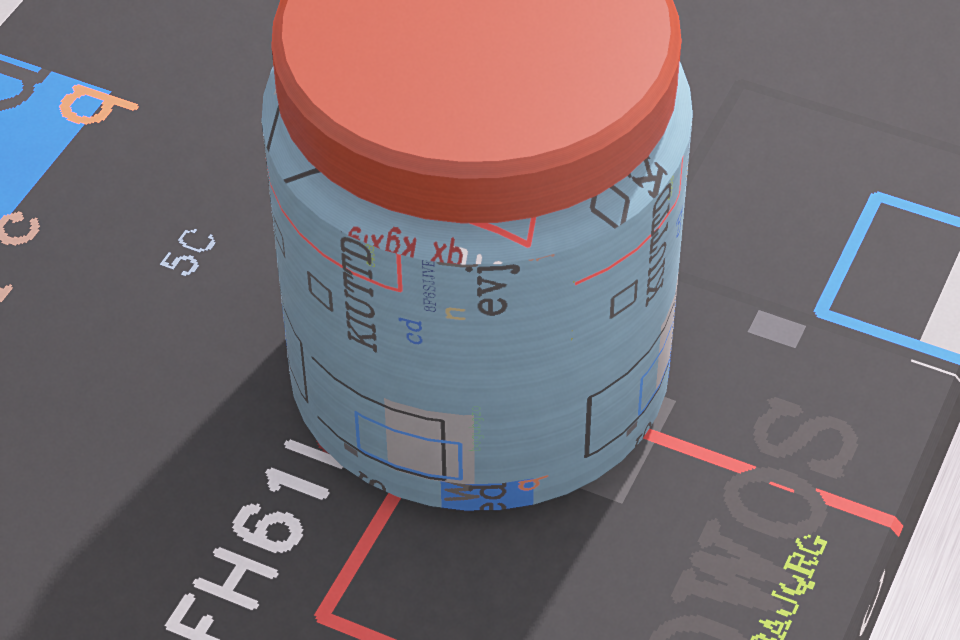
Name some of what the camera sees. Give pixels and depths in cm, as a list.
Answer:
- jar [477, 235]: 39.0 cm

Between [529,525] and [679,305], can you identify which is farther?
[679,305]

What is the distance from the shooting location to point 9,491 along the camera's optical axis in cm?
45.7

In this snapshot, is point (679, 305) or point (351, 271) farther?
point (679, 305)

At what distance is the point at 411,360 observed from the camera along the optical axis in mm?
413

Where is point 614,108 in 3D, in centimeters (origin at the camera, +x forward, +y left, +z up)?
(38.7, -2.3, 3.6)

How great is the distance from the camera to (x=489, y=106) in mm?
387

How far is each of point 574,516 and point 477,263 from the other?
0.08 meters

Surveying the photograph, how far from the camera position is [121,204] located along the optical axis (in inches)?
20.01

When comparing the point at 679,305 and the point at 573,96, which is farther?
the point at 679,305

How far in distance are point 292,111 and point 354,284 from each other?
0.03 metres

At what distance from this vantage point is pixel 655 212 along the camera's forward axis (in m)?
0.40

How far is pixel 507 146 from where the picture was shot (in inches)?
14.99

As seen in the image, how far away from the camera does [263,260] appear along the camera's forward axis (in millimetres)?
497

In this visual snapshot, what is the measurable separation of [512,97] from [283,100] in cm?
4.1

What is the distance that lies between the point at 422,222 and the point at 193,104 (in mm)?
153

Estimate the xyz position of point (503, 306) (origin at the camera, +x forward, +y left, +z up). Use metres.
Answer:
(0.399, -0.004, 0.002)

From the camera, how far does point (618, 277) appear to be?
1.335 feet
